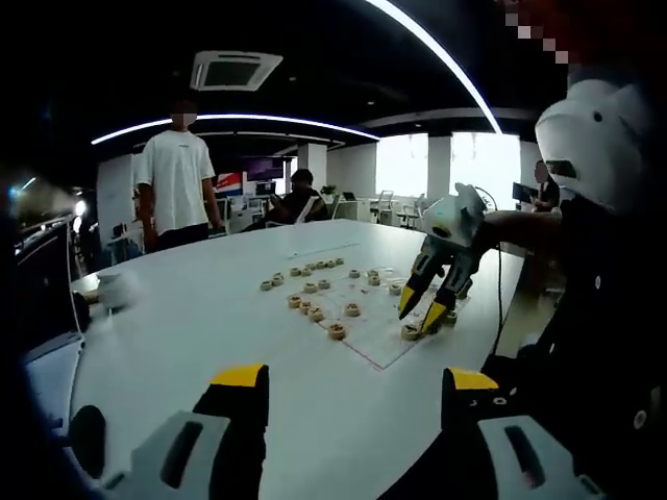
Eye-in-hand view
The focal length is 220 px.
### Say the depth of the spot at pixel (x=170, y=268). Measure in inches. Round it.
22

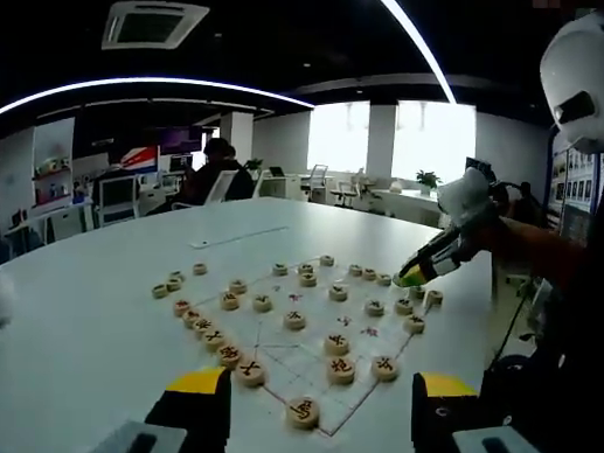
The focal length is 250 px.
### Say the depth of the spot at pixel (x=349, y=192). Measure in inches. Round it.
182

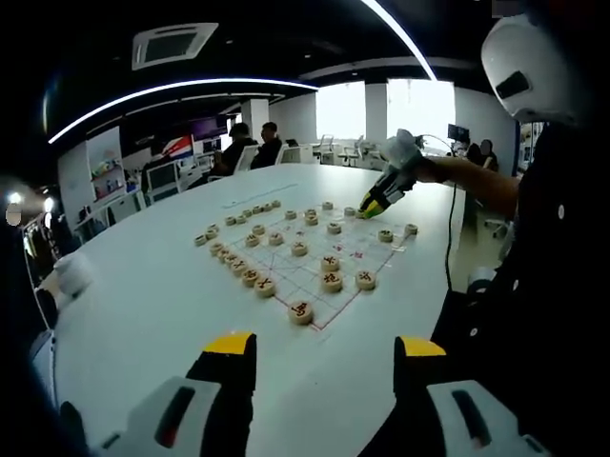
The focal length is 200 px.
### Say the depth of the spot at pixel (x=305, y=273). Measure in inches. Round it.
11

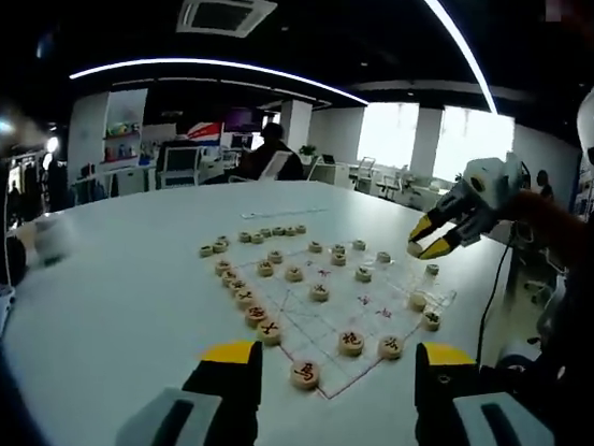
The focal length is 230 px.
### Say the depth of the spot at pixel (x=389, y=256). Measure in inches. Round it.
16

